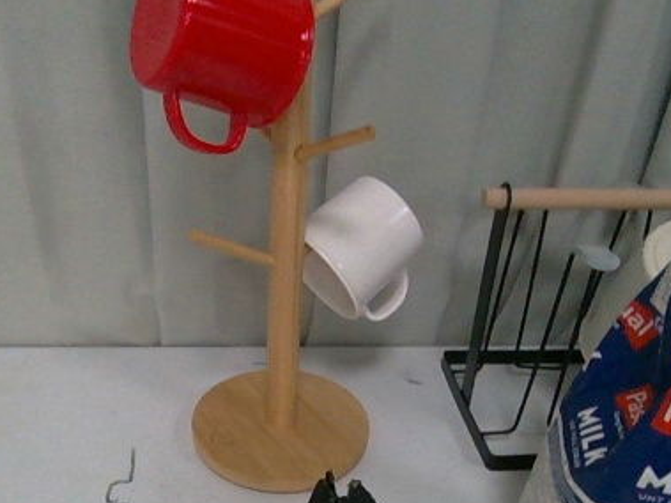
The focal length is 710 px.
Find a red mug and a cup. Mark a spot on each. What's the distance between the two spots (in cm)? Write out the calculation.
Red mug: at (220, 41), depth ≈ 32.6 cm
Cup: at (362, 236), depth ≈ 43.7 cm
Gap in the image plane ≈ 11.0 cm
Depth gap = 43.7 - 32.6 = 11.1 cm
Distance = sqrt(gap in the image plane^2 + depth gap^2) = sqrt(11.0^2 + 11.1^2) = 15.6 cm
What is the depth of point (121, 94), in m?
0.468
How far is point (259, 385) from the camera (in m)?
0.541
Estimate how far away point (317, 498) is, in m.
0.092
